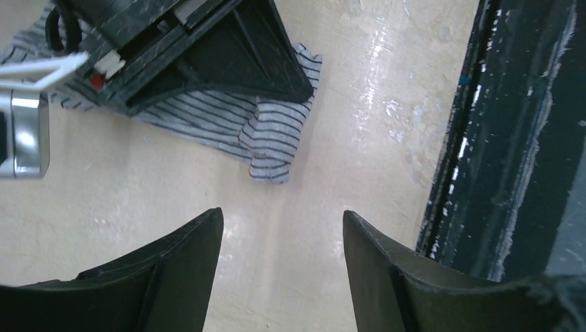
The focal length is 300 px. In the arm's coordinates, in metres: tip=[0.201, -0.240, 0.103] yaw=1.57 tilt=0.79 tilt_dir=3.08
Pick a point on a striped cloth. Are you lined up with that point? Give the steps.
Striped cloth: pixel (249, 126)
Where the gripper would land if it went straight down: (279, 190)
Offset right in the image ≈ -0.023 m
Offset up in the image ≈ 0.050 m
Image right, in the arm's axes = (cos(yaw), sin(yaw)) = (cos(1.57), sin(1.57)) = (0.001, 1.000)
Image up, in the arm's axes = (-sin(yaw), cos(yaw)) = (-1.000, 0.001)
Move = offset right × image right + offset up × image up = -0.023 × (0.001, 1.000) + 0.050 × (-1.000, 0.001) = (-0.050, -0.023) m
Target = tip + move = (0.201, -0.240) + (-0.050, -0.023) = (0.151, -0.263) m
Distance to move = √((-0.050)² + (-0.023)²) = 0.055 m
Lined up (within 0.02 m)? 0.055 ≥ 0.02, so no
